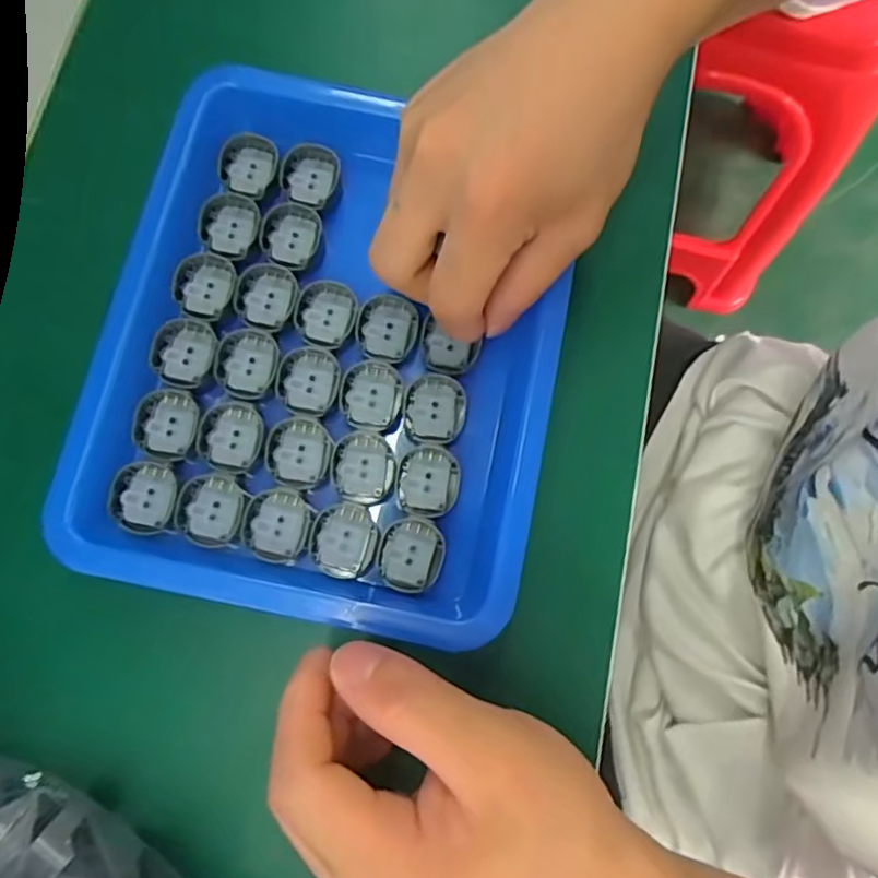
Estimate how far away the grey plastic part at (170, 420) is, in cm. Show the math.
Endpoints: (167, 388), (167, 460)
Physical span ≈ 2.9 cm
Span in the image = 460 - 388 = 72 px
Focal length ≈ 660 px
Depth = focal length * physical span / span in the image = 660 * 2.9 / 72 = 26.6 cm
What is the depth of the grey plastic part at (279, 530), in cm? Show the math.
Endpoints: (279, 488), (278, 563)
Physical span ≈ 2.9 cm
Span in the image = sqrt((279 - 278)^2 + (563 - 488)^2) = 75 px
Depth = focal length * physical span / span in the image = 660 * 2.9 / 75 = 25.5 cm
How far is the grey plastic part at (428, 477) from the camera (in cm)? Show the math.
Endpoints: (428, 446), (428, 517)
Physical span ≈ 2.9 cm
Span in the image = 517 - 446 = 71 px
Depth = focal length * physical span / span in the image = 660 * 2.9 / 71 = 27.0 cm
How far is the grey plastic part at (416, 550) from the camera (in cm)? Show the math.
Endpoints: (410, 516), (410, 593)
Physical span ≈ 3.0 cm
Span in the image = 593 - 516 = 77 px
Depth = focal length * physical span / span in the image = 660 * 3.0 / 77 = 25.7 cm
